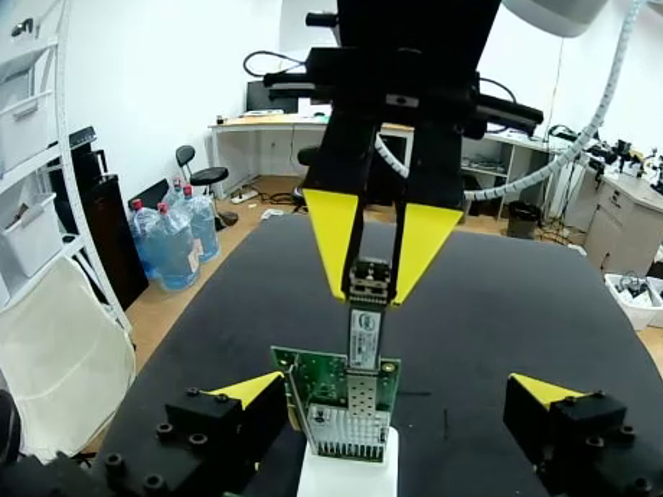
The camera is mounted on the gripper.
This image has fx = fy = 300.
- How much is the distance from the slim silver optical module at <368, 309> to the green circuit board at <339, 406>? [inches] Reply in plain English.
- The Euclidean distance from the slim silver optical module at <368, 309> to the green circuit board at <339, 406> measures 3.3 in.
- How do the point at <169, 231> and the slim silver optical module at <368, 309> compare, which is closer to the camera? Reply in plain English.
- Of the slim silver optical module at <368, 309> and the point at <169, 231>, the one nearer the lens is the slim silver optical module at <368, 309>.
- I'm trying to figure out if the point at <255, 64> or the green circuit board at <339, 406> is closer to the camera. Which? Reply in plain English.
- Weighing the point at <255, 64> against the green circuit board at <339, 406> for camera distance, the nearer is the green circuit board at <339, 406>.
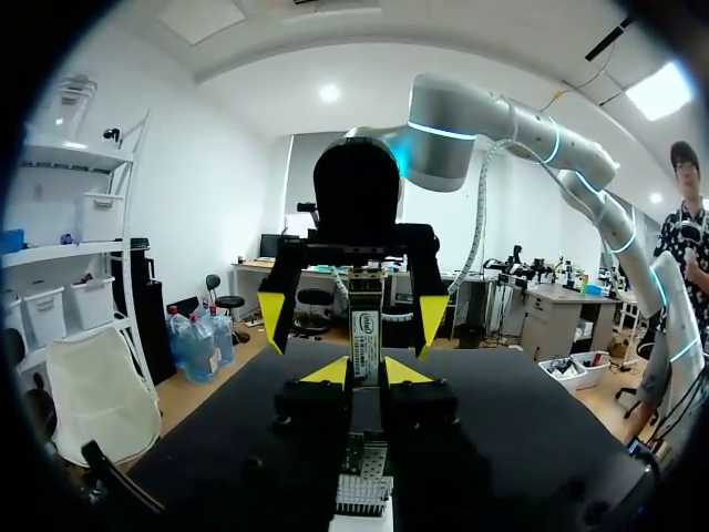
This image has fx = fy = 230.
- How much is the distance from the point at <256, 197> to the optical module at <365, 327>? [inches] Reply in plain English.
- The Euclidean distance from the point at <256, 197> to the optical module at <365, 327> measures 129.3 in.
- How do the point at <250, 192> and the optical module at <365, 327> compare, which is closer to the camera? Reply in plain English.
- Of the optical module at <365, 327> and the point at <250, 192>, the one nearer the lens is the optical module at <365, 327>.
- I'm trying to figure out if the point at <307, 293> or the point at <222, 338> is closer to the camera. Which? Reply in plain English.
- Weighing the point at <307, 293> against the point at <222, 338> for camera distance, the nearer is the point at <222, 338>.
